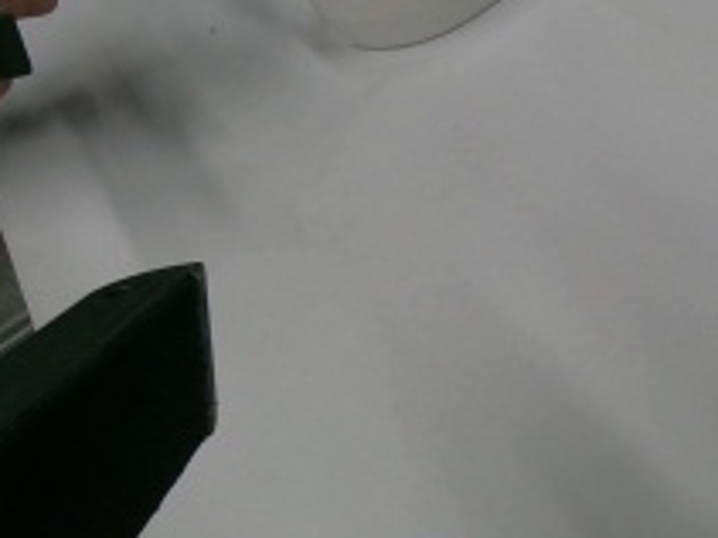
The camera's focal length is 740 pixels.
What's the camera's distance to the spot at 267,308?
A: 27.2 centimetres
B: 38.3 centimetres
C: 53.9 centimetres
A: 27.2 centimetres
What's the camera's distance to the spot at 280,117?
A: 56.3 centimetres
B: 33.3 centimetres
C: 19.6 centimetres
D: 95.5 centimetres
B: 33.3 centimetres
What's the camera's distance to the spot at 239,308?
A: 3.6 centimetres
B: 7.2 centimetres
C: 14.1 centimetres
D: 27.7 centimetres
D: 27.7 centimetres
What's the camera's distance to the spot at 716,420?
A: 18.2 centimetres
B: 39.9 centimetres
A: 18.2 centimetres
